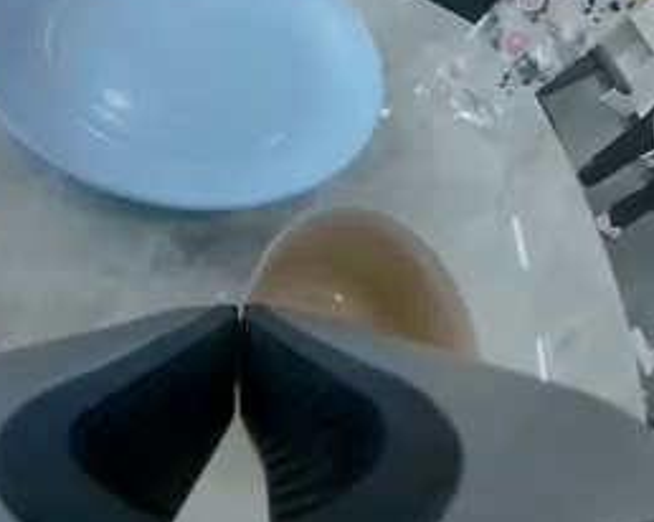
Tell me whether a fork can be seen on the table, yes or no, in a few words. No, no fork is visible.
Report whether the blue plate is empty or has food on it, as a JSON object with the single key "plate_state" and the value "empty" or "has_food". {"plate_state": "empty"}
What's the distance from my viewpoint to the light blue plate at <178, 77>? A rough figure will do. 19cm.
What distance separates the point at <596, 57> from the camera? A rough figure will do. 90cm.
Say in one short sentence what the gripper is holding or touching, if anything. The fingertips are at the edge of a brownish bowl or cup, but it isn't clear whether they are gripping it.
